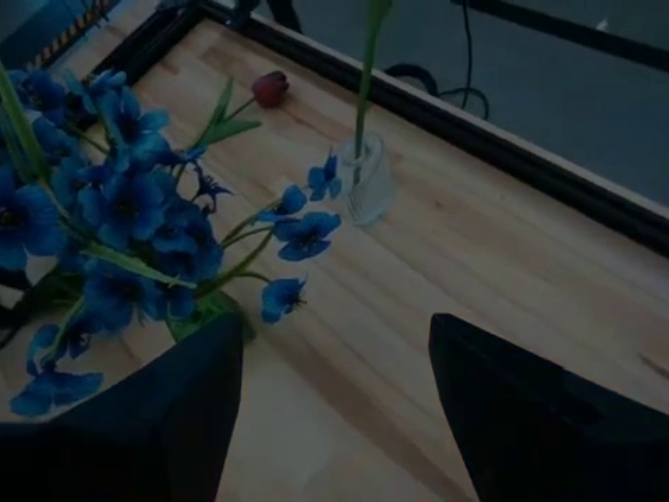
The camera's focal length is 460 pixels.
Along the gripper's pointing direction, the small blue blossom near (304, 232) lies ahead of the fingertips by 150 mm.
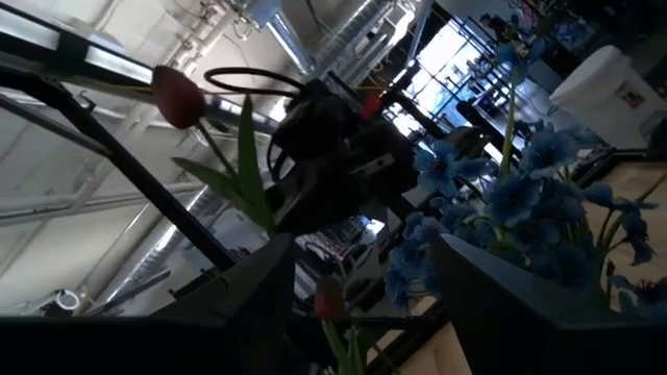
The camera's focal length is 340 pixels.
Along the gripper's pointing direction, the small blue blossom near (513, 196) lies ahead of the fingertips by 103 mm.
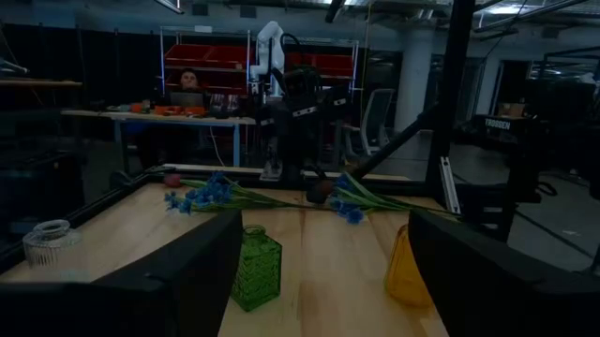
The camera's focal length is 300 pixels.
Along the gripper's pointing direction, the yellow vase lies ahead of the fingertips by 207 mm.
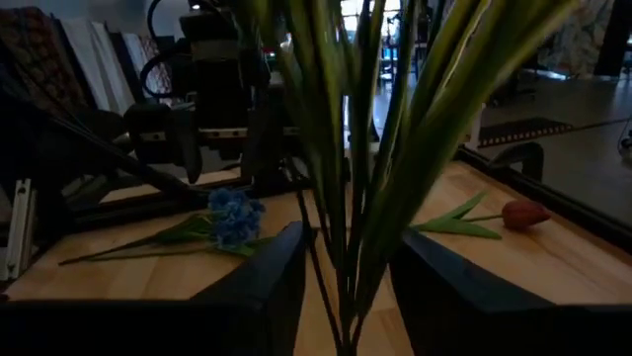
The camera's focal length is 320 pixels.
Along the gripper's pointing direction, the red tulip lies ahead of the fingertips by 246 mm.
